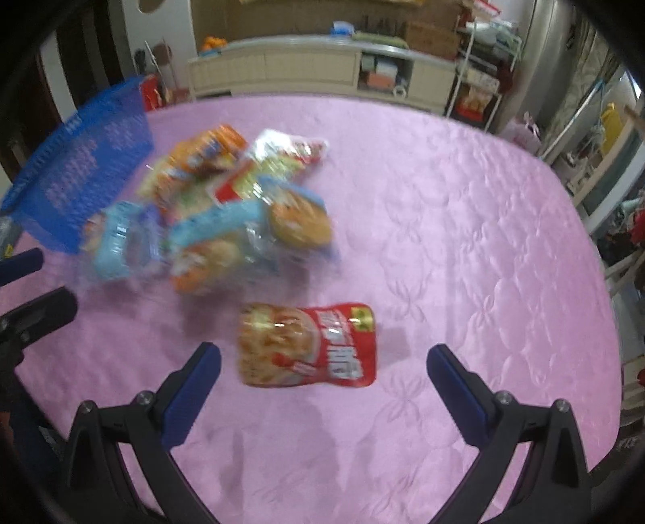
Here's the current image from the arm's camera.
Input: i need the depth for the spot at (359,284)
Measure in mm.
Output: about 189 mm
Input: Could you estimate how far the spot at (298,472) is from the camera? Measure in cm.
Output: about 12.2 cm
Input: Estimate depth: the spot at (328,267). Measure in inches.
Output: about 7.7 in
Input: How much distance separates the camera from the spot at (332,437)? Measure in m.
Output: about 0.135 m
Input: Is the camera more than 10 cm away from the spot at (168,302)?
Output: yes
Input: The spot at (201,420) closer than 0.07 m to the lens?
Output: no
